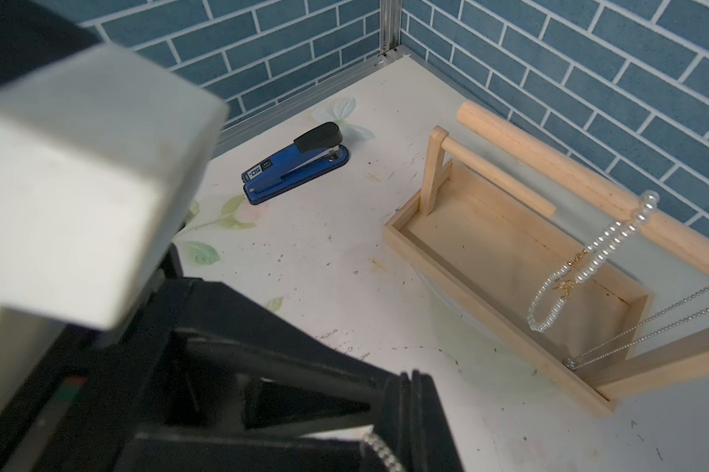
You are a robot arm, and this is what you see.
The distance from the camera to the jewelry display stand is 49 cm.
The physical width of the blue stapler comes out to 5 cm.
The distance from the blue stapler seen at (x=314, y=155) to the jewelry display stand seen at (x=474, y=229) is 25 cm.
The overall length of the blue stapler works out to 14 cm.
